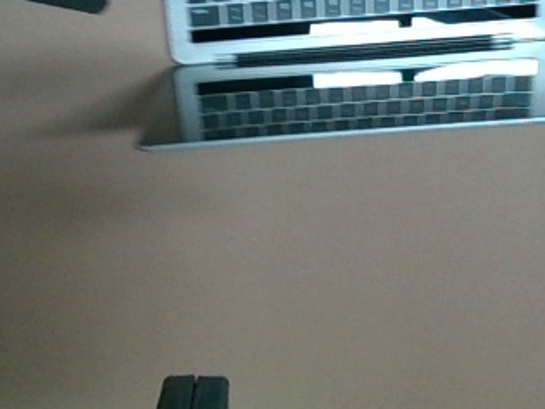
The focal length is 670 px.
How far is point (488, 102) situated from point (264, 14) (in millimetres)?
208

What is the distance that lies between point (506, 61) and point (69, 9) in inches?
12.89

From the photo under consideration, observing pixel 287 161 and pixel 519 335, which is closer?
pixel 287 161

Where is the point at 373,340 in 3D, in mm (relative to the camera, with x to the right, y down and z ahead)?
(93, 126, 639)

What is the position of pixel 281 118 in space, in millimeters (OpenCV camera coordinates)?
(5, -47, 365)

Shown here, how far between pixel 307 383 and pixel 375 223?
177 mm

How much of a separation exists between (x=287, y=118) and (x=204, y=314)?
303mm

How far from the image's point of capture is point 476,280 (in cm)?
61.8

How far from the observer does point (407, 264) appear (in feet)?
1.996

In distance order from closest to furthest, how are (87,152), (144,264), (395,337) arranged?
1. (87,152)
2. (144,264)
3. (395,337)

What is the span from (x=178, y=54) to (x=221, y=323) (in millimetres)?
253

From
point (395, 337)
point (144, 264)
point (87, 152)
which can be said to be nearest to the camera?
point (87, 152)

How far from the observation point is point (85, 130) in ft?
1.785

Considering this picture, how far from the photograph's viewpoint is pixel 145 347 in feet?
2.069

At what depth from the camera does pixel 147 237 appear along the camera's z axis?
1.922 feet

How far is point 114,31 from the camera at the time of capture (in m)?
0.514

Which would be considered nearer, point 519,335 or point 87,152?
point 87,152

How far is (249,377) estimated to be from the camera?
0.649m

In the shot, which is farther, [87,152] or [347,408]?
[347,408]

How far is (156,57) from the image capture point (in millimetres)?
524

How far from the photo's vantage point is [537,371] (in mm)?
661

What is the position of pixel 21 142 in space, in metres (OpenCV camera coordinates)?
(-0.210, -0.052, 0.545)

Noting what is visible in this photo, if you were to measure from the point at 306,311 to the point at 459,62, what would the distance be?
0.267 metres
